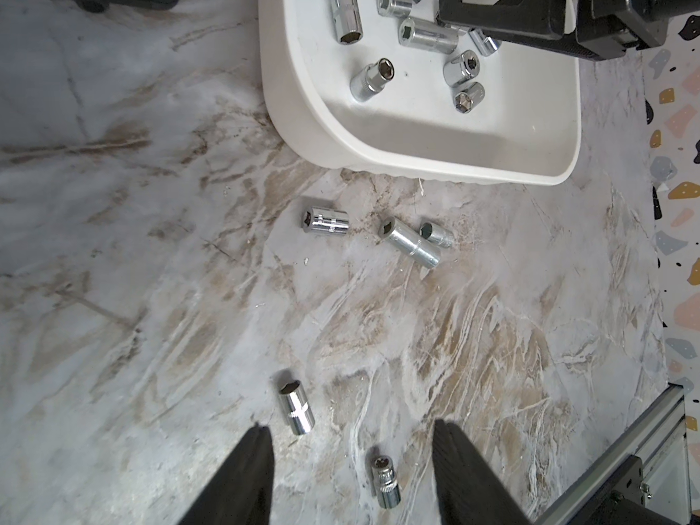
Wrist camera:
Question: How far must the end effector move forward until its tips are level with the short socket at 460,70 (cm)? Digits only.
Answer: 23.0

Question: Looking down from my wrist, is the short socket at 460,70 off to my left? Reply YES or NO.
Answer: NO

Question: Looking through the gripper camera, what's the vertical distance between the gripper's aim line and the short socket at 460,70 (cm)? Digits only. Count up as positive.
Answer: 7.7

